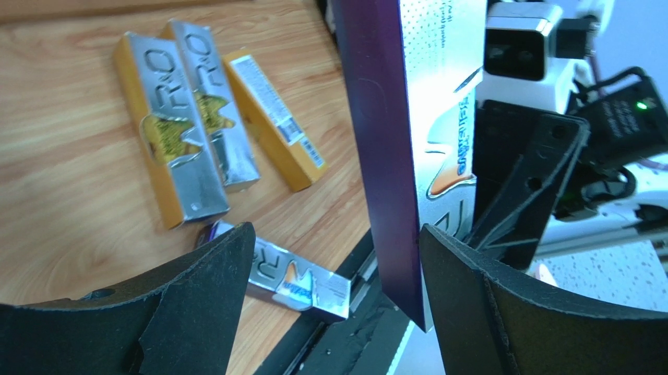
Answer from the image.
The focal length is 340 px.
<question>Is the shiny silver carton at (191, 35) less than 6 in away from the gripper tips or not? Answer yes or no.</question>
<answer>No</answer>
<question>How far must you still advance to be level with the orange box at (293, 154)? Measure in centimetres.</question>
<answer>About 22.1 cm</answer>
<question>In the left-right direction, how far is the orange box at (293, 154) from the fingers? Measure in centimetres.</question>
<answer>Left by 5.7 cm</answer>
